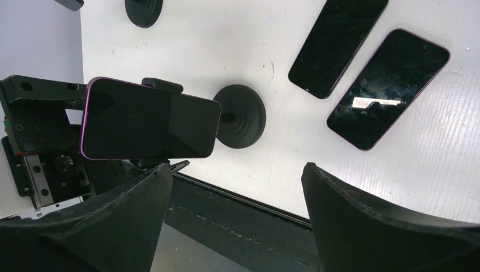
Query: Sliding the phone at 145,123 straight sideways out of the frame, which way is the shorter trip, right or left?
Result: Left
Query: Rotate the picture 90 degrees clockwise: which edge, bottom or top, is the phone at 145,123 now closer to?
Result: Top
